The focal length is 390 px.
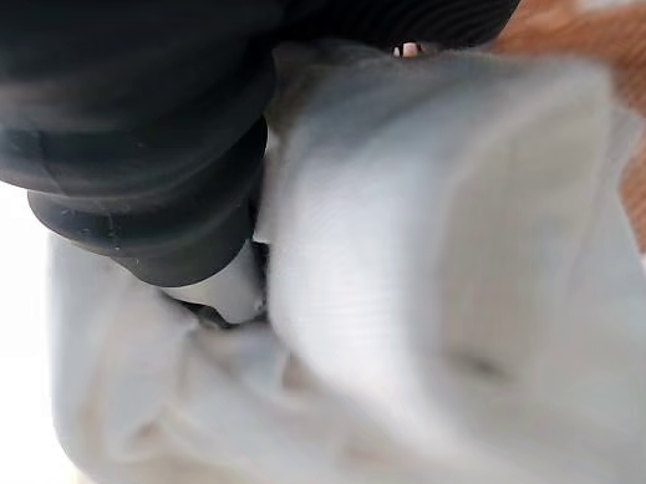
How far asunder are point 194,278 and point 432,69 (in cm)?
5.7

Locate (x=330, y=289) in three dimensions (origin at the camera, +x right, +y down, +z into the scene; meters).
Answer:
(0.002, 0.009, 0.077)

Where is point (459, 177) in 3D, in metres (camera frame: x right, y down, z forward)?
(0.024, -0.011, 0.071)

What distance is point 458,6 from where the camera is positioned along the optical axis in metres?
0.077

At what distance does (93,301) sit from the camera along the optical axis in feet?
0.247

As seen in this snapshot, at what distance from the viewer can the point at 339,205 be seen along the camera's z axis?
71 millimetres

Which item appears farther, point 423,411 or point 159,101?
point 423,411

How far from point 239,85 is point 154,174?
19 millimetres

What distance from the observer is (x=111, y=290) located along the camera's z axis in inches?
2.99

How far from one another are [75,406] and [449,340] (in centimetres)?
7.9

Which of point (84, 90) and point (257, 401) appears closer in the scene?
point (84, 90)

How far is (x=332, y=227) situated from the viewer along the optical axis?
2.86 inches

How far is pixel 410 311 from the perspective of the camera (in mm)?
74

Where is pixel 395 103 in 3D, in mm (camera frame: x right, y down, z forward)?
(12, -24, 71)

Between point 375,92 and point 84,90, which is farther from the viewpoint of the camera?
point 375,92

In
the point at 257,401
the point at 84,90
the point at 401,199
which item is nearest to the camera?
the point at 84,90

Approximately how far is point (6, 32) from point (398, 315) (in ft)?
0.225

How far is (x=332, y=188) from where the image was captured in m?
0.071

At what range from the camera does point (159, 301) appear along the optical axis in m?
0.080

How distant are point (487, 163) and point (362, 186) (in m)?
0.024

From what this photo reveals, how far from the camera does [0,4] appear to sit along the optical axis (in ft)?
0.130

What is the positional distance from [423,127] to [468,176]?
1.2 centimetres

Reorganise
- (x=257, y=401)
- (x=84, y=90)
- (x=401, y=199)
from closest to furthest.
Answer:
(x=84, y=90)
(x=401, y=199)
(x=257, y=401)
